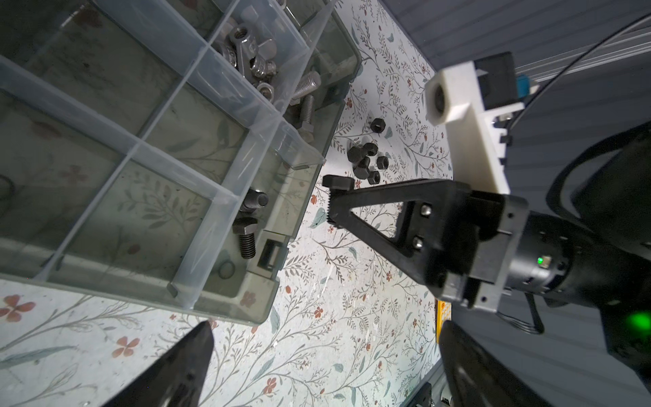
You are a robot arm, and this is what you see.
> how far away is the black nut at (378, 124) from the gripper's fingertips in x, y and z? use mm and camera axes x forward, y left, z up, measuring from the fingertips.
(277, -87, 170)
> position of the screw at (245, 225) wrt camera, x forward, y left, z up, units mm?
(203, 72, -18)
